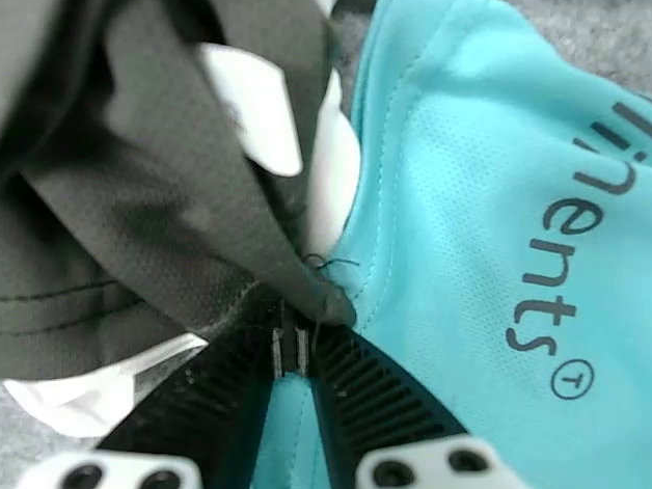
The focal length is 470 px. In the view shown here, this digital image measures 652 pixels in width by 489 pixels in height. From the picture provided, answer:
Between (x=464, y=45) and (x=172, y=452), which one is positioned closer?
(x=172, y=452)

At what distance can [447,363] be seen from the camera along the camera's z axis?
0.14 meters

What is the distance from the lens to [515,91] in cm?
12.3

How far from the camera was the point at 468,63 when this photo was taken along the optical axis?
121 millimetres

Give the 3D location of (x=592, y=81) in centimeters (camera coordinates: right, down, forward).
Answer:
(6.7, -4.1, 12.0)

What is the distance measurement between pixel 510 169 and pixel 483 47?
0.104ft

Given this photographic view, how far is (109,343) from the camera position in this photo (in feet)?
0.37

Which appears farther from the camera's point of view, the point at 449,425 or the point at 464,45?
the point at 464,45

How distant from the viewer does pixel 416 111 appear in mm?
126

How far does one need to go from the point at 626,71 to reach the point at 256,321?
12.3cm

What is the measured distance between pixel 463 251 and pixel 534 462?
6.6 centimetres

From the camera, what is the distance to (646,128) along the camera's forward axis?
0.410ft

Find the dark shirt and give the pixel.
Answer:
(130, 182)

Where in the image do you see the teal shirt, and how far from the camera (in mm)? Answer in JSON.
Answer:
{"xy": [482, 202], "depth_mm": 128}

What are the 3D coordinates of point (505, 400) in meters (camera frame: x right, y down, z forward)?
(0.051, 0.045, 0.138)

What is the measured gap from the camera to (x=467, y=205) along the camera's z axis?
12.8 cm

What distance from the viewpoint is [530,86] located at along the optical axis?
0.400ft

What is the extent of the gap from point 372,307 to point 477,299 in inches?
1.16
